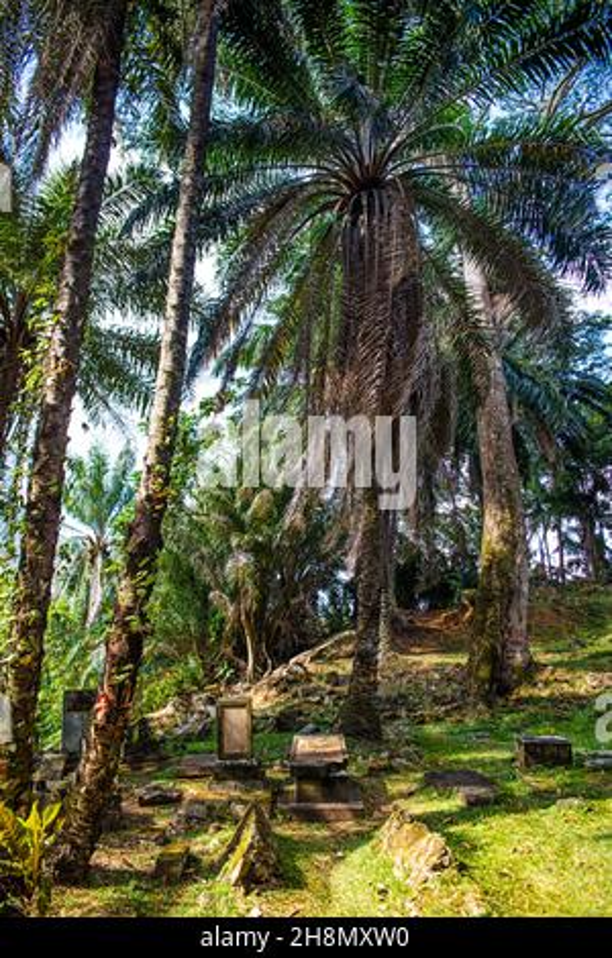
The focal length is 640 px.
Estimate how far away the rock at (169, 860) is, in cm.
468.8
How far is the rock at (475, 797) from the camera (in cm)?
605.9
